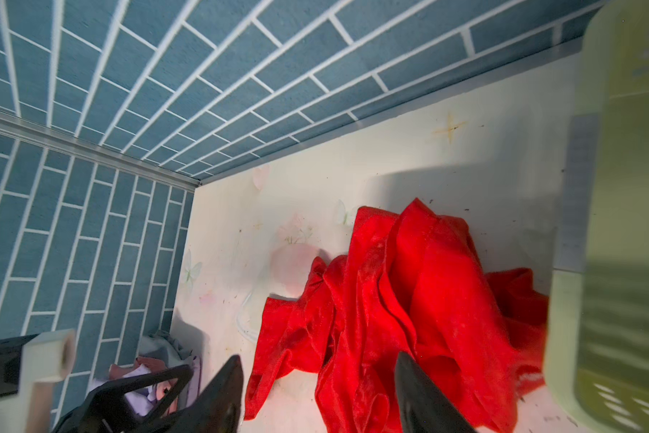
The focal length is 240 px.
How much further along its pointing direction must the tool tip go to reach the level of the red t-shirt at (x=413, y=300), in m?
about 0.075 m
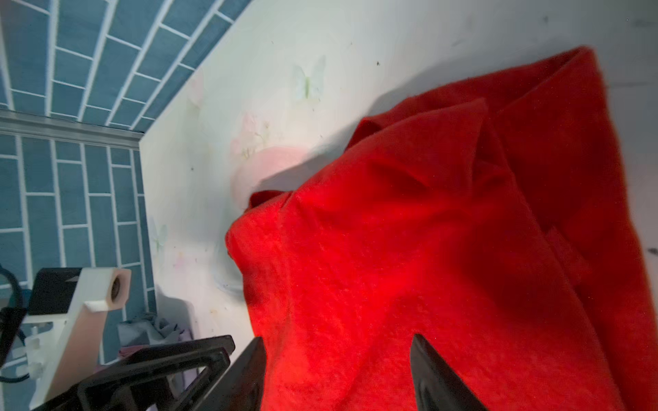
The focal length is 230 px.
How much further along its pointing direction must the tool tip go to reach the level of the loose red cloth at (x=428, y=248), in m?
about 0.042 m
